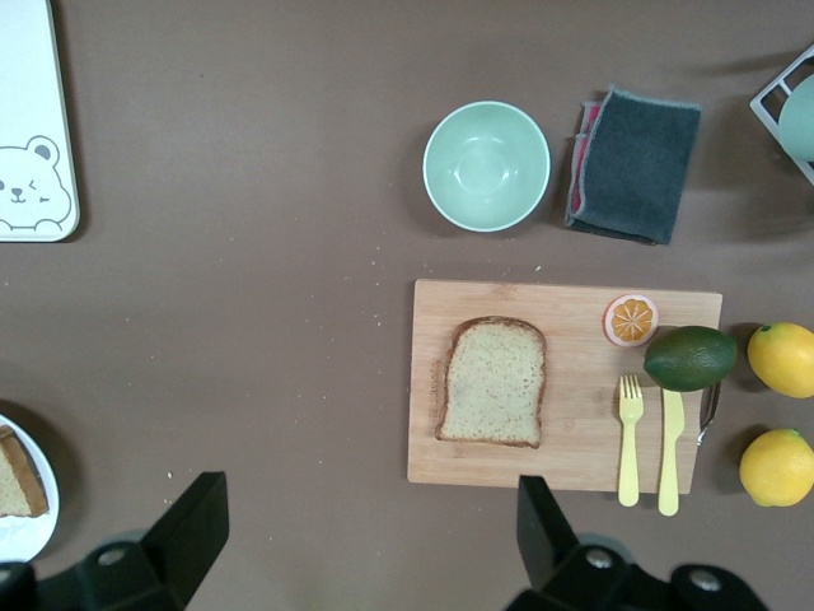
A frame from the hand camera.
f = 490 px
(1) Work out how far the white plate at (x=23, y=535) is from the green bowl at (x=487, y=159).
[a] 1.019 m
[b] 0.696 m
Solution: b
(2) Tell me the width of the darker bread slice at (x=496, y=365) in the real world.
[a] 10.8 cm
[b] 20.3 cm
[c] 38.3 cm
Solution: a
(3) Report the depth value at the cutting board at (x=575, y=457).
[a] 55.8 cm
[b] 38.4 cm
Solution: a
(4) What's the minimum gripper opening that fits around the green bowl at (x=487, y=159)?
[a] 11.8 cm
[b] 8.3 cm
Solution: a
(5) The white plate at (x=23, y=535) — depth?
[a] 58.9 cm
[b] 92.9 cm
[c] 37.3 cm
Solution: a
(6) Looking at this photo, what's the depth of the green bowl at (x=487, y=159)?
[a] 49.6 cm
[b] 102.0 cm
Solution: a
